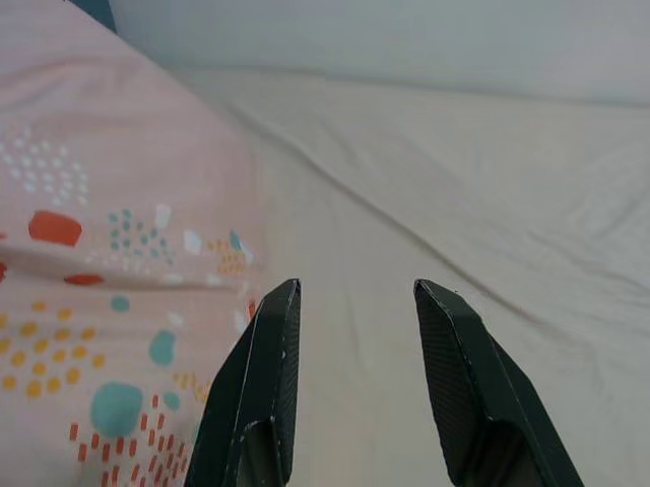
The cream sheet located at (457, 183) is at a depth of 0.67 m.
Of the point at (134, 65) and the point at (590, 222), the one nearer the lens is the point at (134, 65).
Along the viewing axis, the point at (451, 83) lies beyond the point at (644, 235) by 0.29 m.
